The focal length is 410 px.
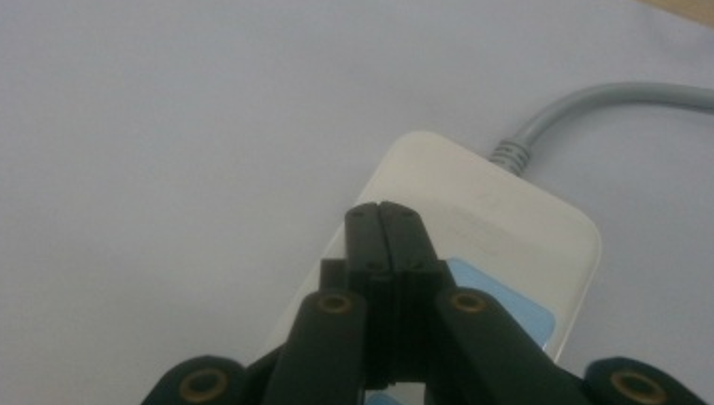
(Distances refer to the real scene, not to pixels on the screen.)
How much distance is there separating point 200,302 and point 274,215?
4.0 centimetres

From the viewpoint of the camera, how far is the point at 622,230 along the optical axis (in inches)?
6.05

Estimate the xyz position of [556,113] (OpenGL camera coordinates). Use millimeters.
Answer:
(73, 32, -152)

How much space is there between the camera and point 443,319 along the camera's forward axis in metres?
0.069

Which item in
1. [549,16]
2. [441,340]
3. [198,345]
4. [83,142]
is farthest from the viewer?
[549,16]

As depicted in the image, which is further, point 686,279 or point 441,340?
point 686,279

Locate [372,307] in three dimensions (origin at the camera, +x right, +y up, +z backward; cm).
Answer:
(0.3, -2.0, -7.9)

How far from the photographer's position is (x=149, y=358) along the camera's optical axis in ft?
0.434

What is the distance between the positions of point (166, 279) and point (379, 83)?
11.2cm

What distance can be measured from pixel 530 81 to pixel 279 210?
0.116m

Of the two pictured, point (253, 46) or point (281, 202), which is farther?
point (253, 46)

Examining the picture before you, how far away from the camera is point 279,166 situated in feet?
0.513

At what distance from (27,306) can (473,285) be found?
0.487 ft

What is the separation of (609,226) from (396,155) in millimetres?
89

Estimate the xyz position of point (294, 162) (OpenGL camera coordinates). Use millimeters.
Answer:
(-24, 15, -157)

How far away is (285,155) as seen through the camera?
0.518 feet

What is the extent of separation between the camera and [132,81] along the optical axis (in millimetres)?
165

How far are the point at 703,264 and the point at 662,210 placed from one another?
0.023 m

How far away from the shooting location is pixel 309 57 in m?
0.172

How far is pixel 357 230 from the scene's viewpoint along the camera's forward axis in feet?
0.298

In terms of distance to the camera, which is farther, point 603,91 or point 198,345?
point 603,91

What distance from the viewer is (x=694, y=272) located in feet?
0.492

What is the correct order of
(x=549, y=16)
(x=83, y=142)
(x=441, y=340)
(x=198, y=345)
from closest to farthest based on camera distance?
(x=441, y=340), (x=198, y=345), (x=83, y=142), (x=549, y=16)
